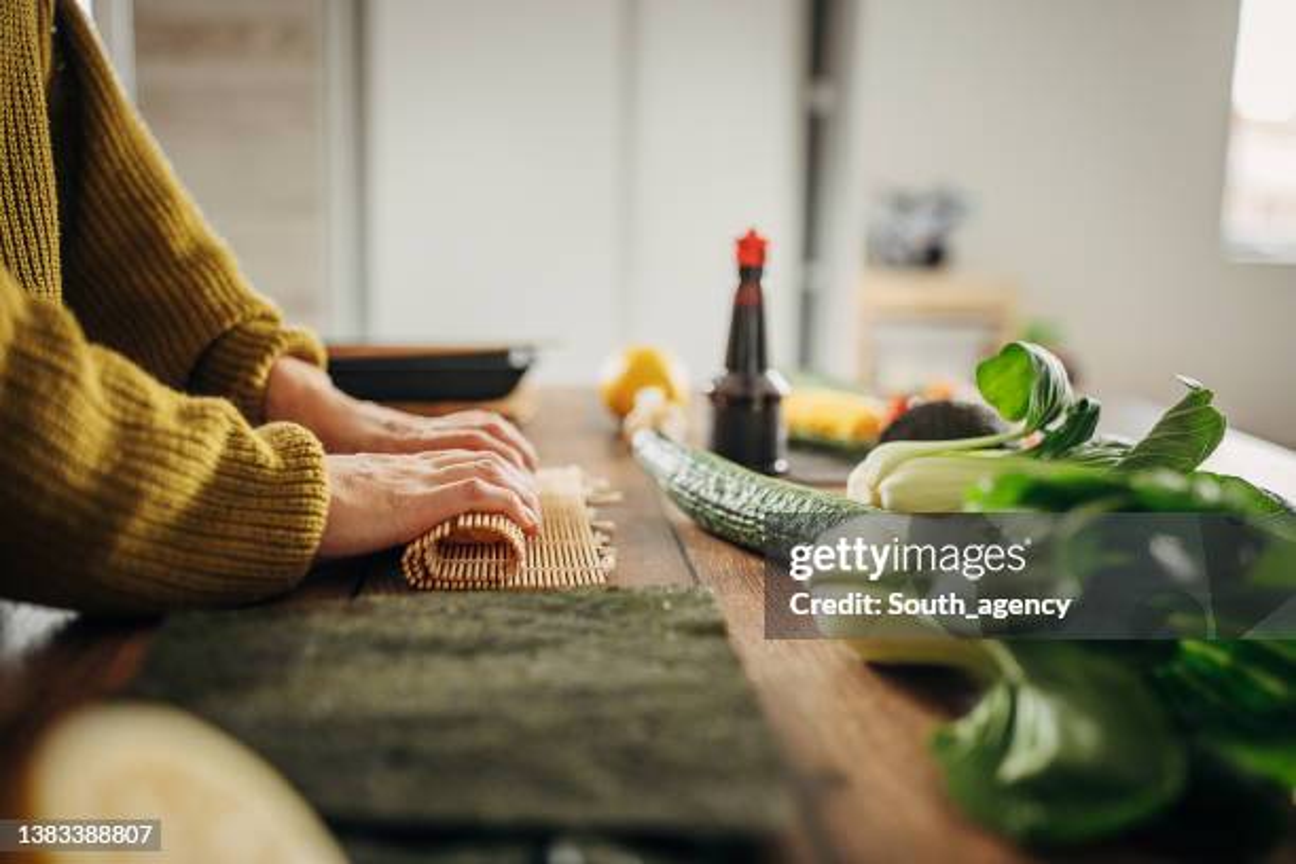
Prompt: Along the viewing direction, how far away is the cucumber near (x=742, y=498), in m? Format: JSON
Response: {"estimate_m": 1.34}

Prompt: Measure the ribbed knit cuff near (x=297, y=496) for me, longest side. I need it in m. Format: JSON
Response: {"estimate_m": 0.11}

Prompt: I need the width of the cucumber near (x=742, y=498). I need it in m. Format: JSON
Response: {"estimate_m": 0.05}

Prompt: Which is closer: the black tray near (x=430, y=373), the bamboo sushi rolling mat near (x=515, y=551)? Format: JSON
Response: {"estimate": "bamboo sushi rolling mat"}

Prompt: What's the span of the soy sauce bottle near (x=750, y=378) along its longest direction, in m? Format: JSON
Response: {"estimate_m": 0.21}

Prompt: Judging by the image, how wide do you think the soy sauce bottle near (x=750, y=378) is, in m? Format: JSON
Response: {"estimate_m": 0.06}

